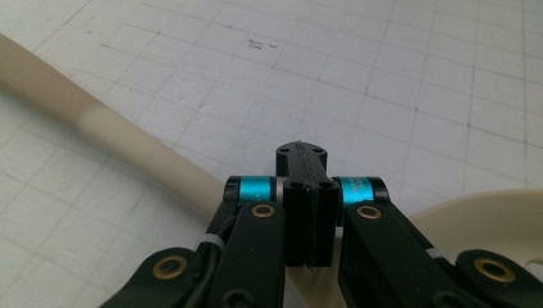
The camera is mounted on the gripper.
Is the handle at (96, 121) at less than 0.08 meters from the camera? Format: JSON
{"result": false}
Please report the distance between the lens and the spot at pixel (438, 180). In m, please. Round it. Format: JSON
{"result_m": 0.11}
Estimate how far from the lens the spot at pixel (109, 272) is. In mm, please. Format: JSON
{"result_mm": 99}
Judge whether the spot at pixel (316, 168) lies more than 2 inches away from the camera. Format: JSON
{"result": true}
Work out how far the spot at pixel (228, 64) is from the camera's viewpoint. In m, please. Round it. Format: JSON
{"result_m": 0.15}
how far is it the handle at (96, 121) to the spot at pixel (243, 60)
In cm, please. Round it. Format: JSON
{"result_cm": 8}
